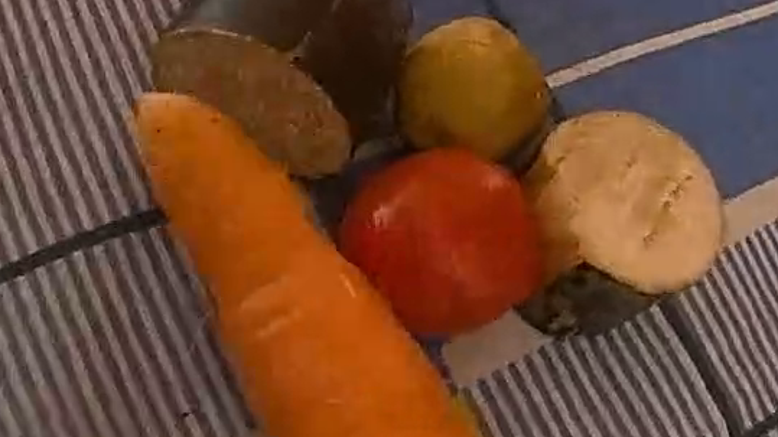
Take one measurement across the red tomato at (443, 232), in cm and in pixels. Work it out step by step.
Physical span ≈ 2.9 cm
Edges: (385, 164), (510, 310)
Span in the image = √((510 - 385)² + (310 - 164)²) = 192 px
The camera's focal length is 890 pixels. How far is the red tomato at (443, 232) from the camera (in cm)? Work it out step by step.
Distance from the camera = focal length × physical span / span in the image = 890 × 2.9 / 192 = 13.4 cm
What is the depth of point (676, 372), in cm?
15.4
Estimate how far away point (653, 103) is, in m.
0.173
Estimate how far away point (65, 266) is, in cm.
12.9
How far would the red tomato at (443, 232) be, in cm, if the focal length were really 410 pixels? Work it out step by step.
Distance from the camera = focal length × physical span / span in the image = 410 × 2.9 / 192 = 6.2 cm
